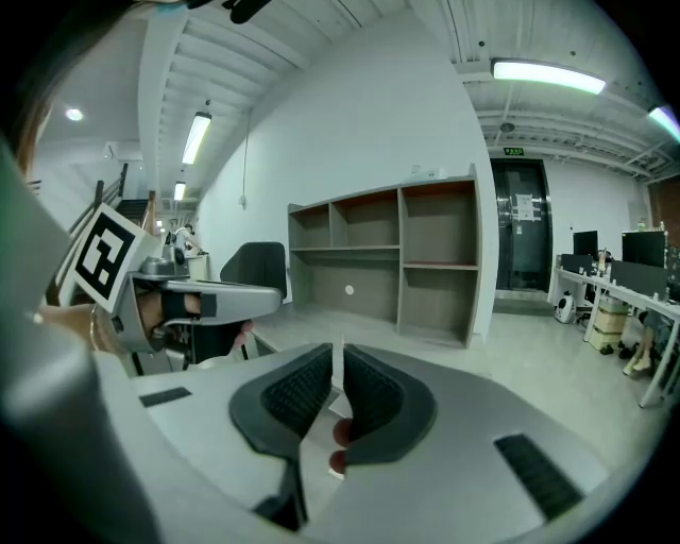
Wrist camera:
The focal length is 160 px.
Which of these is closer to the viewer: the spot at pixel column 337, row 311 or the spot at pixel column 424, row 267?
The spot at pixel column 424, row 267.
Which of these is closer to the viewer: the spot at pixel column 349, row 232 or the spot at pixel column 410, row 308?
The spot at pixel column 410, row 308.
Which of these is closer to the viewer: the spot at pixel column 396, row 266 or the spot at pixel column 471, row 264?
The spot at pixel column 471, row 264.
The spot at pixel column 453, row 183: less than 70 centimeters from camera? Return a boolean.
True
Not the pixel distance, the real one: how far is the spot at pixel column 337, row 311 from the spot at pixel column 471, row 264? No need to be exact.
Around 65 centimeters.
